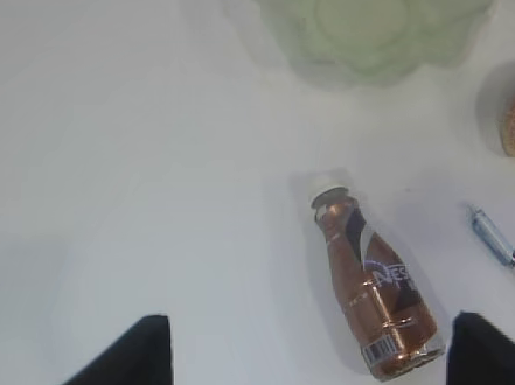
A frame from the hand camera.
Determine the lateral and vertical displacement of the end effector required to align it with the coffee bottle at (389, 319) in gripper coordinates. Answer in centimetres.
right: 5.9; down: 14.6
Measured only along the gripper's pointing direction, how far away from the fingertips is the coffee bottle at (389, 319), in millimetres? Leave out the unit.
243
